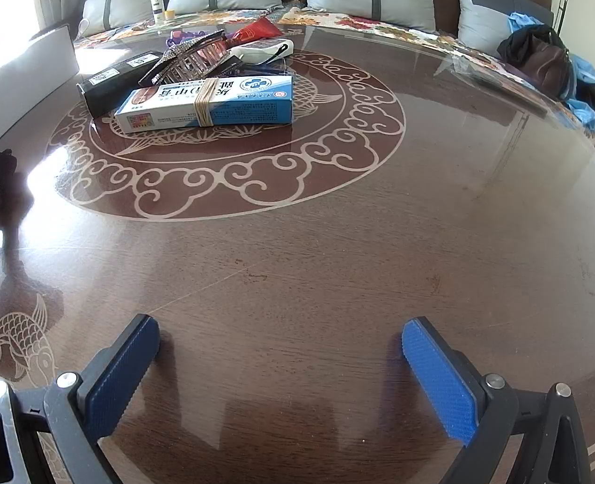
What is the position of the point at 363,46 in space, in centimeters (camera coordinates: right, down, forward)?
(11.0, -30.9, 37.3)

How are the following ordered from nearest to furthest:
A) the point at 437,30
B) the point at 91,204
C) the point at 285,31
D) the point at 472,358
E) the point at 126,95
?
the point at 472,358 < the point at 91,204 < the point at 126,95 < the point at 285,31 < the point at 437,30

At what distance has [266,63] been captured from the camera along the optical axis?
0.842 feet

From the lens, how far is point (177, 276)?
128 millimetres

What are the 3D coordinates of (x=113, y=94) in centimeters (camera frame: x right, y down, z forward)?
(-18.2, -14.8, 21.8)

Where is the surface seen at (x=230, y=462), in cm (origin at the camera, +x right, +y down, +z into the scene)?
(-2.3, 8.3, 8.3)

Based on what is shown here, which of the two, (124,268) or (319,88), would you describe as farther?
(319,88)

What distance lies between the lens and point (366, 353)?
11.2 centimetres

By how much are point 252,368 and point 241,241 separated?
6.3 cm

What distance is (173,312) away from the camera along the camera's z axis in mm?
117

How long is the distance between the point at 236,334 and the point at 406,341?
70mm

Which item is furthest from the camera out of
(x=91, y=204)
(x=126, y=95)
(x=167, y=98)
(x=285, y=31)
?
(x=285, y=31)

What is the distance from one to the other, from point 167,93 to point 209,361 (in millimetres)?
198

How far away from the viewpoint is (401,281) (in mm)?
133

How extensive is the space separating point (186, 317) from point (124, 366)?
0.137ft

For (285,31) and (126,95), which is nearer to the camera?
(126,95)

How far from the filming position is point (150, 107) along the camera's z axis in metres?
0.182

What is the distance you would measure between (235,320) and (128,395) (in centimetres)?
5.6

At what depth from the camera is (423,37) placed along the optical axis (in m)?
0.807

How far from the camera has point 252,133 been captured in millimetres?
199

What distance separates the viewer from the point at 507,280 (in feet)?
0.443

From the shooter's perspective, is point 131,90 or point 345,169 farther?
point 131,90

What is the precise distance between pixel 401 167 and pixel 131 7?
5.207 ft
